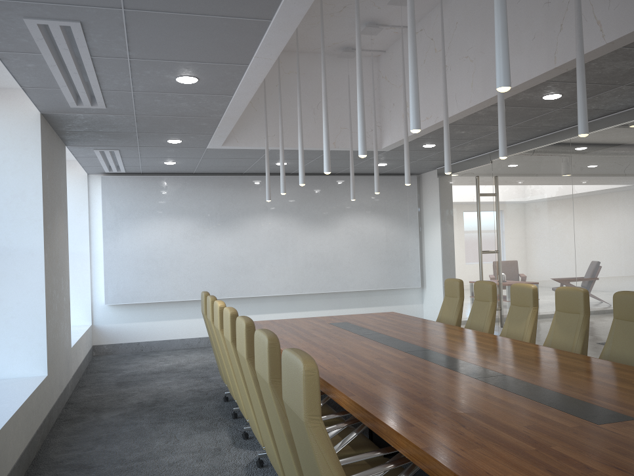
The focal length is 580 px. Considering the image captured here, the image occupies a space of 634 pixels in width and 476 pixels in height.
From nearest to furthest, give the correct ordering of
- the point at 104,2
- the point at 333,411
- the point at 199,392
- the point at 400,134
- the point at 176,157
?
the point at 104,2 → the point at 333,411 → the point at 199,392 → the point at 400,134 → the point at 176,157

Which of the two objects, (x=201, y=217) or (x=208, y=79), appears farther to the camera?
(x=201, y=217)

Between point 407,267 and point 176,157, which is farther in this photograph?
point 407,267

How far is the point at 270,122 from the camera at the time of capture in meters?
9.01

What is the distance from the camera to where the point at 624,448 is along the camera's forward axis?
2.71 metres

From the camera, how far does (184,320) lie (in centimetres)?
1167

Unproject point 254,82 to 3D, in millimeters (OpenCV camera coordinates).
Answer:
(-598, -1483, 5560)

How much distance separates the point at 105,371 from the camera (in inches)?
378

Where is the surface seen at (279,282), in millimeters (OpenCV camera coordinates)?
(-779, 922, 12018)

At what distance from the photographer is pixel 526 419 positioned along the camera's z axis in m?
3.19

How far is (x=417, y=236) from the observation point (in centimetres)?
1290

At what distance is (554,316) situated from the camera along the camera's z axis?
6.09 metres

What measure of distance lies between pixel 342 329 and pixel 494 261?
431cm

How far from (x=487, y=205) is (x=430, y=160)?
1.41 meters

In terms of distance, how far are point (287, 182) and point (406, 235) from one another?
2.89m

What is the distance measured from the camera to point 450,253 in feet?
38.7

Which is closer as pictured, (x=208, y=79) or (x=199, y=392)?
(x=208, y=79)

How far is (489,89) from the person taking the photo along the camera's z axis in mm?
6472

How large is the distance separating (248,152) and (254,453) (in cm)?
533

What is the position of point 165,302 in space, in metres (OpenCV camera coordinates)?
(-3.02, 1.28, 11.58)

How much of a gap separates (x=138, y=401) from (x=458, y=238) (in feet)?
22.3

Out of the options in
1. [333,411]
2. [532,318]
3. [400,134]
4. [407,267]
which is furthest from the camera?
[407,267]

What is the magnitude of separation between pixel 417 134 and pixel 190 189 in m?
5.12
